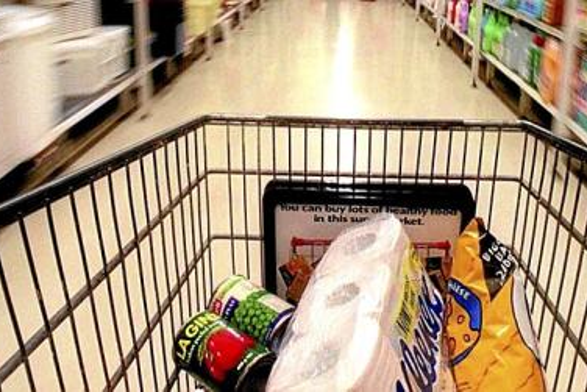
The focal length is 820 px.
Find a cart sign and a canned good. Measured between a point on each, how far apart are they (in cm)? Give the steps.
Cart sign: at (345, 208), depth ≈ 110.5 cm
Canned good: at (252, 310), depth ≈ 99.5 cm
Difference across the image ≈ 17.1 cm
Depth difference = 110.5 - 99.5 = 11.0 cm
Total distance = √(difference across the image² + depth difference²) = √(17.1² + 11.0²) = 20.3 cm
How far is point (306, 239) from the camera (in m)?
1.129
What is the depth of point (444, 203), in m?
1.103
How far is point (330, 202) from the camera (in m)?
1.105
